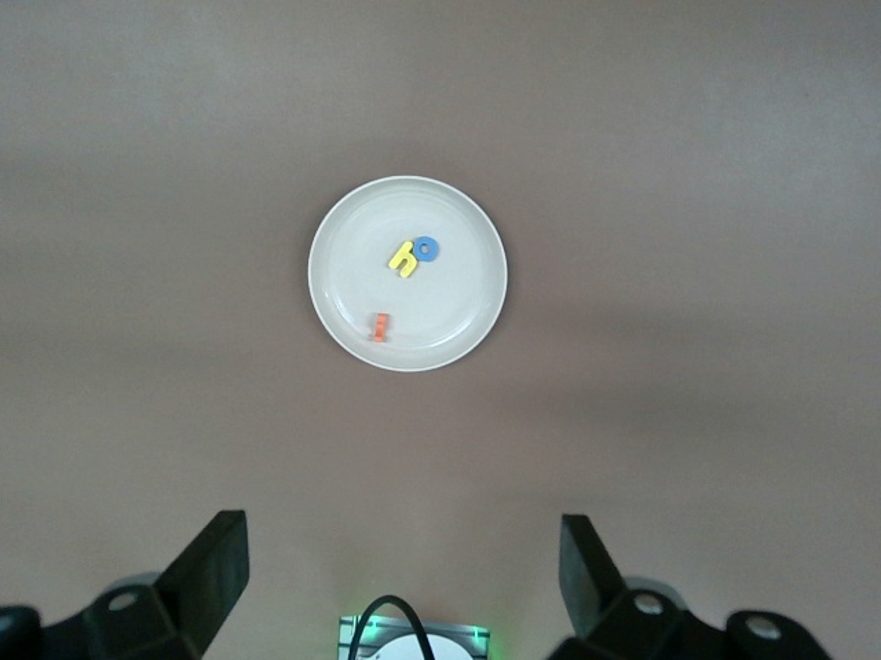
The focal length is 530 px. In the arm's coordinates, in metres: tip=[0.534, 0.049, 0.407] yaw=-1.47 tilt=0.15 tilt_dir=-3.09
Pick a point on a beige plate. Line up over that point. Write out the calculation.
Beige plate: pixel (454, 310)
Where the gripper would land: (431, 285)
Gap right in the image ≈ 0.023 m
Gap up in the image ≈ -0.026 m
Image right, in the arm's axes = (cos(yaw), sin(yaw)) = (cos(-1.47), sin(-1.47)) = (0.101, -0.995)
Image up, in the arm's axes = (-sin(yaw), cos(yaw)) = (0.995, 0.101)
Move = gap right · image right + gap up · image up = 0.023 · (0.101, -0.995) + (-0.026) · (0.995, 0.101) = (-0.024, -0.026) m
Goal = tip + move = (0.534, 0.049) + (-0.024, -0.026) = (0.510, 0.023) m
Length of the move = √((-0.024)² + (-0.026)²) = 0.035 m
Lined up to begin with (within 0.02 m)? 0.035 ≥ 0.02, so no
